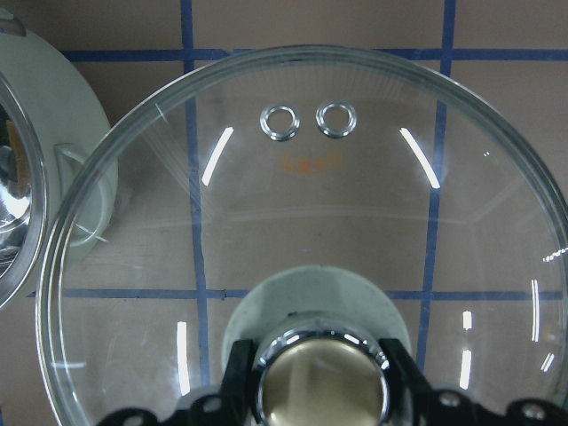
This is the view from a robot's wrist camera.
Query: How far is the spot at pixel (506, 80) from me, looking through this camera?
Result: The depth is 37.7 centimetres.
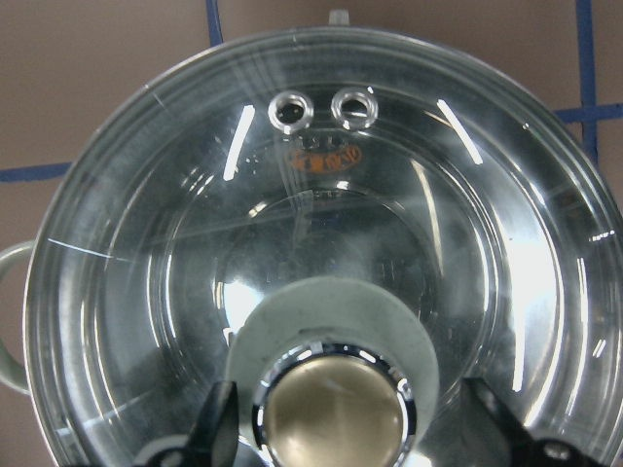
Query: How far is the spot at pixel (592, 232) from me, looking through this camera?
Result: The depth is 17.5 centimetres.
